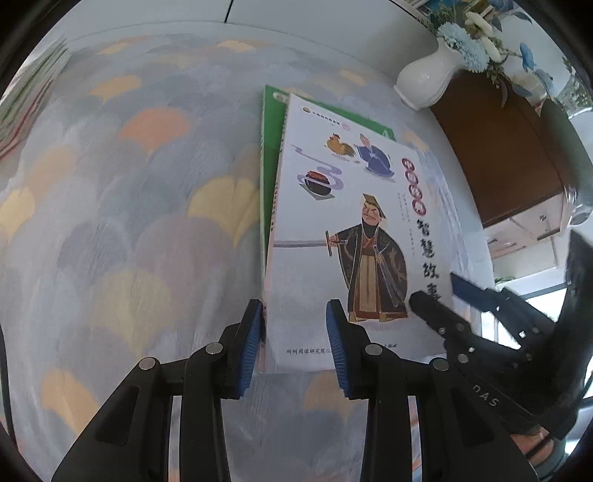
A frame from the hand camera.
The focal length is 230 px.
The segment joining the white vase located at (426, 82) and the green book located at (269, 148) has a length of 37cm.
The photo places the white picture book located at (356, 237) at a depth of 16cm.
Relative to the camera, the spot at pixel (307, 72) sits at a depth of 24cm.
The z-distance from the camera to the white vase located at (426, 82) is 29cm.
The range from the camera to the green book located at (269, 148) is 17cm.
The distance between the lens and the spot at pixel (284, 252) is 14cm.
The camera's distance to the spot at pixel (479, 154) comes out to 33cm.
